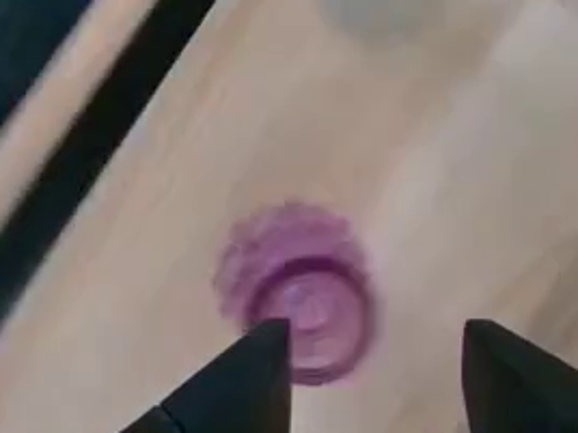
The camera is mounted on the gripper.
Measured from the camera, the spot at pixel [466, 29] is 305 mm away.
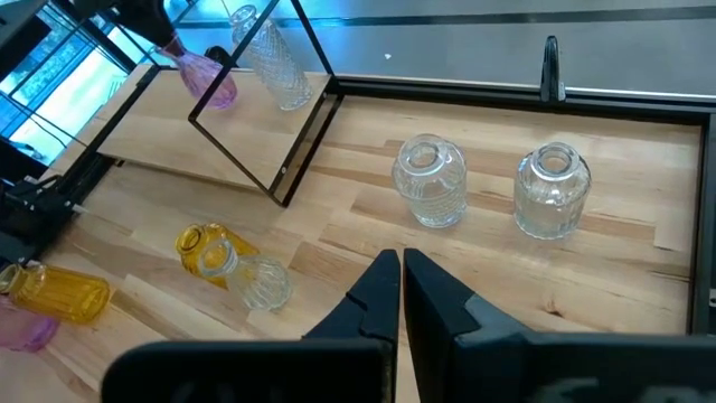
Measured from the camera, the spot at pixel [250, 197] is 516 mm away.
